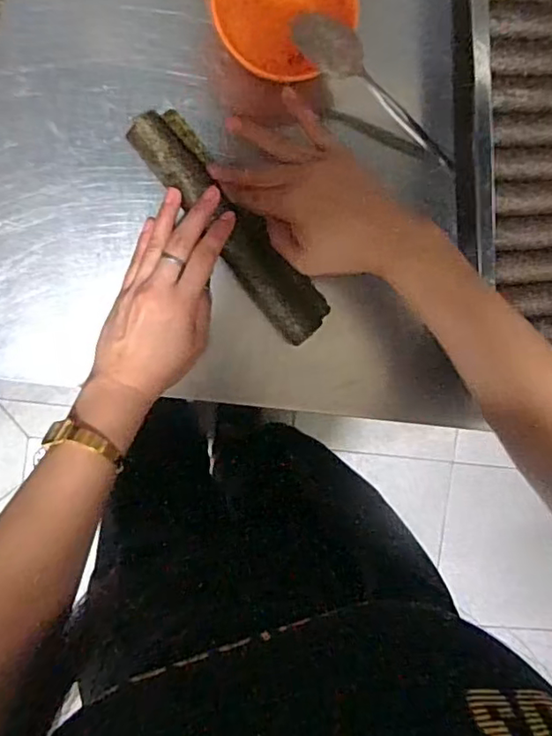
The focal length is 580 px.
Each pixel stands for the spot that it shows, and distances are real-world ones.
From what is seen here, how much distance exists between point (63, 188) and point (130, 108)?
0.080 meters

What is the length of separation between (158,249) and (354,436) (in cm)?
91.8

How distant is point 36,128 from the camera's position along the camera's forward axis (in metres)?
0.431

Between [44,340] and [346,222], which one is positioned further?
[44,340]

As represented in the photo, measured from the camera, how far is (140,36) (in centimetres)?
44.3

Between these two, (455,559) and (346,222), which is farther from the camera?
(455,559)

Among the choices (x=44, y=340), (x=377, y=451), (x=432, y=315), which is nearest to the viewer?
(x=432, y=315)

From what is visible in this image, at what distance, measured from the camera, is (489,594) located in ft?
4.398

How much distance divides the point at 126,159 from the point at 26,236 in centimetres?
9.6

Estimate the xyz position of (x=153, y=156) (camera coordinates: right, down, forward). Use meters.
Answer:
(-0.091, -0.157, 0.430)

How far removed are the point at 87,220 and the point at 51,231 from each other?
0.028m

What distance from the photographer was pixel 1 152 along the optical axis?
428 millimetres

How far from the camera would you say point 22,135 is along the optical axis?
0.429 m

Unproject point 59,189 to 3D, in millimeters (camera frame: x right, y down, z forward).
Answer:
(-166, -137, 442)

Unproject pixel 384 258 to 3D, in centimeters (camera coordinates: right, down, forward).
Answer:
(7.6, -7.7, 40.4)

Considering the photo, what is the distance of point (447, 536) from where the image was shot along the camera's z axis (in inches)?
54.30

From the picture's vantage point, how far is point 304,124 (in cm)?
42.1

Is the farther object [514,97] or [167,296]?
[514,97]

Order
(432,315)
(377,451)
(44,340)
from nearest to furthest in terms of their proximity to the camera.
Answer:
(432,315)
(44,340)
(377,451)

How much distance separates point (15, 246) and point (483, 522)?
1.235m

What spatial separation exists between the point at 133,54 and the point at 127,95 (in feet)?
0.105

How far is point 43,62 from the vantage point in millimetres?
428

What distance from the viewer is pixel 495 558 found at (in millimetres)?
1344
